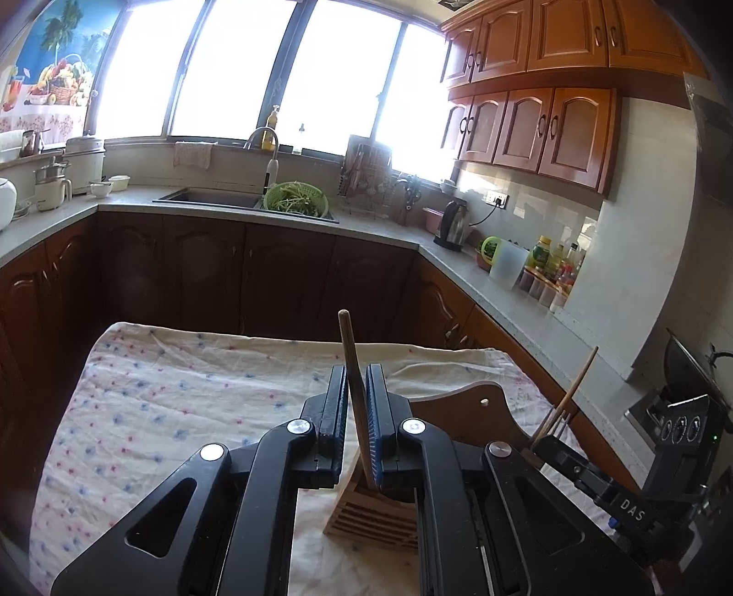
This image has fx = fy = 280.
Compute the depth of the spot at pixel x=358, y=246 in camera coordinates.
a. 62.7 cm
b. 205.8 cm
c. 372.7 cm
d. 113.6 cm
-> d.
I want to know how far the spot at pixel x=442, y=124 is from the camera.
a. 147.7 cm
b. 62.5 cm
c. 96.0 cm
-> a.
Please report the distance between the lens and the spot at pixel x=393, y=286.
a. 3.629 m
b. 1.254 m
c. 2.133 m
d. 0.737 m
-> b.
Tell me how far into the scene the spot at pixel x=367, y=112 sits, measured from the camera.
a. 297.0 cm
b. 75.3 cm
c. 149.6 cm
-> c.
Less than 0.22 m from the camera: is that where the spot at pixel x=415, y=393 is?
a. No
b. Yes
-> a.
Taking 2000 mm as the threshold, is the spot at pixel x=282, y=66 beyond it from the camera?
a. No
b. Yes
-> a.
